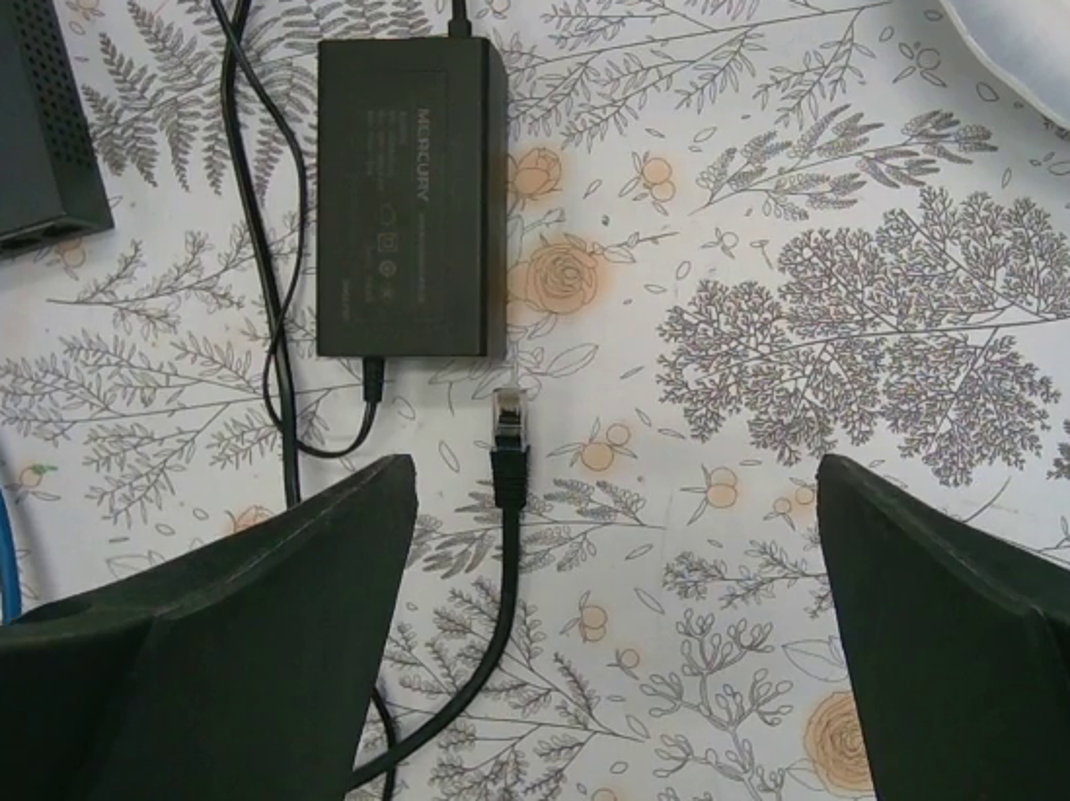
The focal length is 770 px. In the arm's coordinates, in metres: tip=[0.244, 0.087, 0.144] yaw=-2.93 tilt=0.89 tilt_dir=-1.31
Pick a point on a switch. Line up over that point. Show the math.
Switch: pixel (39, 125)
Spot straight below the gripper: (639, 434)
Gap right in the picture ≈ -0.209 m
Gap up in the picture ≈ 0.109 m
Picture right, in the arm's axes = (cos(yaw), sin(yaw)) = (cos(-2.93), sin(-2.93)) = (-0.978, -0.210)
Picture up, in the arm's axes = (-sin(yaw), cos(yaw)) = (0.210, -0.978)
Move = gap right × picture right + gap up × picture up = -0.209 × (-0.978, -0.210) + 0.109 × (0.210, -0.978) = (0.227, -0.063) m
Target = tip + move = (0.244, 0.087) + (0.227, -0.063) = (0.471, 0.024) m
Distance to move = √(0.227² + (-0.063)²) = 0.236 m
Lined up to begin with (within 0.02 m)? 0.236 ≥ 0.02, so no
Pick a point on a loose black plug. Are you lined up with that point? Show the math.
Loose black plug: pixel (507, 437)
Spot straight below the gripper: (639, 434)
Gap right in the picture ≈ -0.046 m
Gap up in the picture ≈ 0.000 m
Picture right, in the arm's axes = (cos(yaw), sin(yaw)) = (cos(-2.93), sin(-2.93)) = (-0.978, -0.210)
Picture up, in the arm's axes = (-sin(yaw), cos(yaw)) = (0.210, -0.978)
Move = gap right × picture right + gap up × picture up = -0.046 × (-0.978, -0.210) + 0.000 × (0.210, -0.978) = (0.045, 0.010) m
Target = tip + move = (0.244, 0.087) + (0.045, 0.010) = (0.289, 0.097) m
Distance to move = √(0.045² + 0.010²) = 0.046 m
Lined up (within 0.02 m)? 0.046 ≥ 0.02, so no
